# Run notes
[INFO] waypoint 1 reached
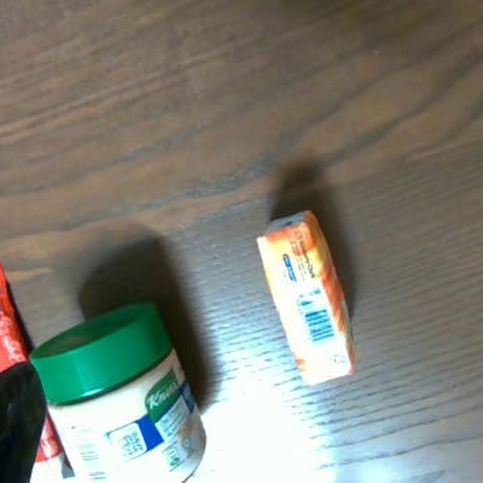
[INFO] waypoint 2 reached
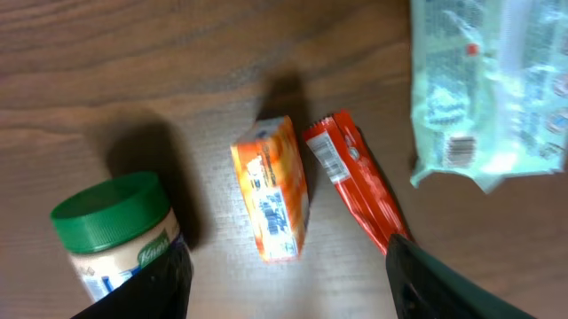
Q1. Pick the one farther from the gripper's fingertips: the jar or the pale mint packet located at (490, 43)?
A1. the pale mint packet

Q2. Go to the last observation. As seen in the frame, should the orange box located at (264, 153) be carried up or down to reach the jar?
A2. down

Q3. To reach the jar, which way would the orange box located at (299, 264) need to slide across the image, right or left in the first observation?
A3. left

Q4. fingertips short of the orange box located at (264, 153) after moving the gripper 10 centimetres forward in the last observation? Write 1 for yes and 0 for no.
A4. 0

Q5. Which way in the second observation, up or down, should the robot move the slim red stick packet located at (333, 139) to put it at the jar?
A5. down

